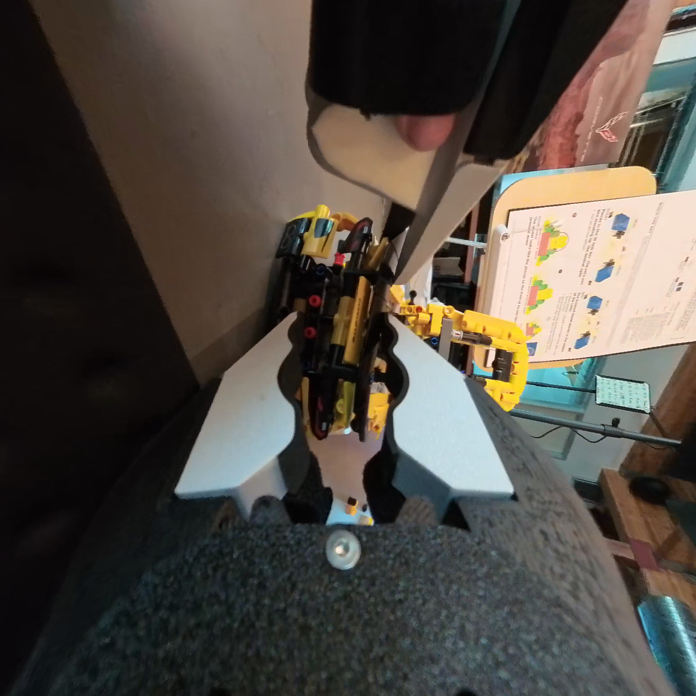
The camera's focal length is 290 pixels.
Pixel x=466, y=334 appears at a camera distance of 216 mm.
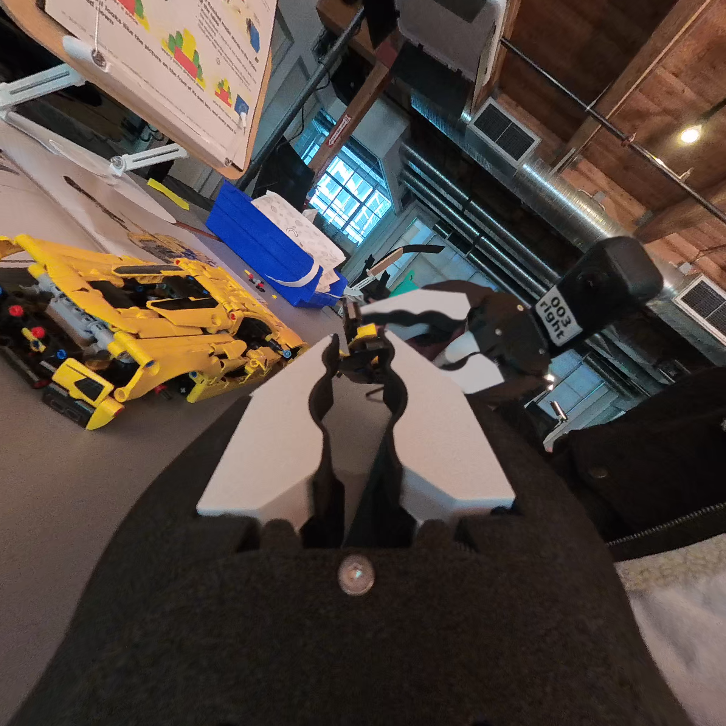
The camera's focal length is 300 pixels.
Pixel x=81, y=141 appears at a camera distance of 2466 mm.
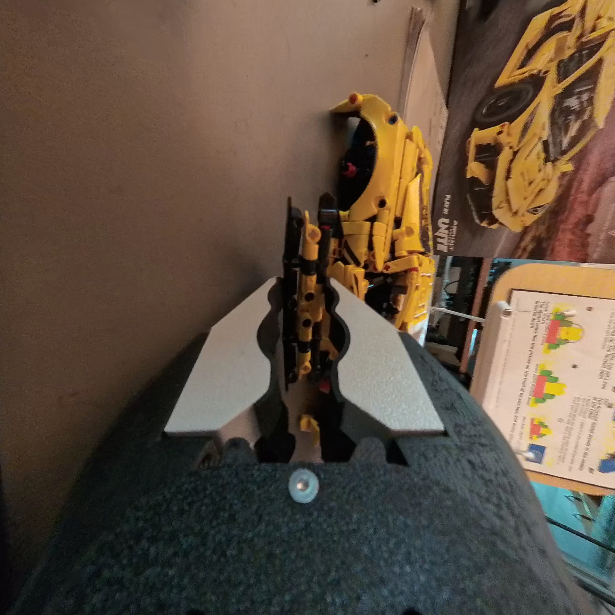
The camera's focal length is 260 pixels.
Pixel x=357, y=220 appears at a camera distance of 166 mm.
